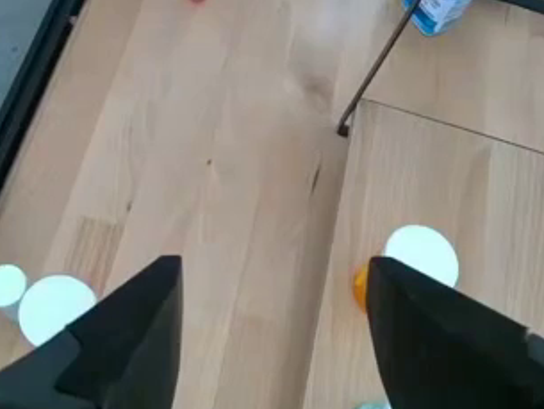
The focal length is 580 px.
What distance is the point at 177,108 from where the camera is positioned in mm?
486

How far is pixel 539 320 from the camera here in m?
0.427

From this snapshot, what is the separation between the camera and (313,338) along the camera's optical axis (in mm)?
388

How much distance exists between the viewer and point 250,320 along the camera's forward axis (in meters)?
0.427

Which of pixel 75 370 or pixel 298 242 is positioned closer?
pixel 75 370

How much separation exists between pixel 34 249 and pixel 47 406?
0.390 meters

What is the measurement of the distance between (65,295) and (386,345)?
0.926 ft

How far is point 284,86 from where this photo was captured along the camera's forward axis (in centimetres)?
51.9

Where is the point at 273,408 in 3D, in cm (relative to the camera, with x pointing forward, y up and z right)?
(40.6, -14.0, 0.0)

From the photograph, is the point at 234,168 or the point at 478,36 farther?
the point at 478,36

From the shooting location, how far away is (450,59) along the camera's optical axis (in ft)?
1.879

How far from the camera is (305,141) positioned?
50.0 cm

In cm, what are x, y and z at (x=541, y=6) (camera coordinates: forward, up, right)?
(34.5, 11.4, 15.4)

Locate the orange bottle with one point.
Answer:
(416, 259)

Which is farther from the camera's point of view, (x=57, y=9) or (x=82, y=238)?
(x=57, y=9)

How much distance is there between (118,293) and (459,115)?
1.665ft

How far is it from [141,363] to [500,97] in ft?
1.829

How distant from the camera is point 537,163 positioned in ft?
1.588
